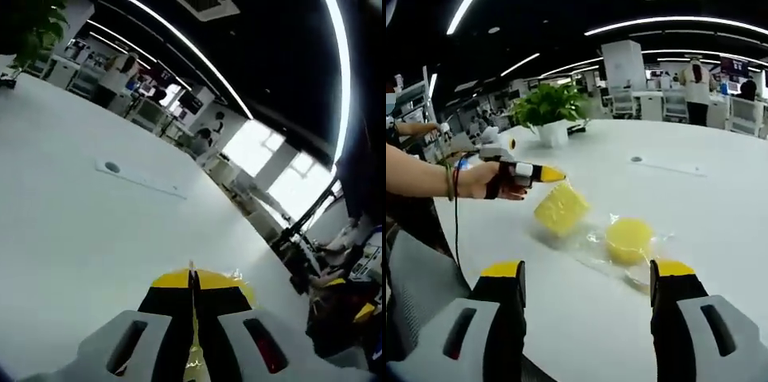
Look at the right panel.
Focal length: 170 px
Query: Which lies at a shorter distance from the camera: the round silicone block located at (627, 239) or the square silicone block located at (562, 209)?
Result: The round silicone block
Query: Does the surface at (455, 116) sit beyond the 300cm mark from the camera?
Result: Yes
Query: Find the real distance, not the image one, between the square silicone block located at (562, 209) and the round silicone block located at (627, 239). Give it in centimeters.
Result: 14.0cm
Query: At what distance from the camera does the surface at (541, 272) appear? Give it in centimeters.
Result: 29.0cm
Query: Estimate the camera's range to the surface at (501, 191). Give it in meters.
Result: 0.343m
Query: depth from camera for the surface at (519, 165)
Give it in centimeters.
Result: 31.4cm
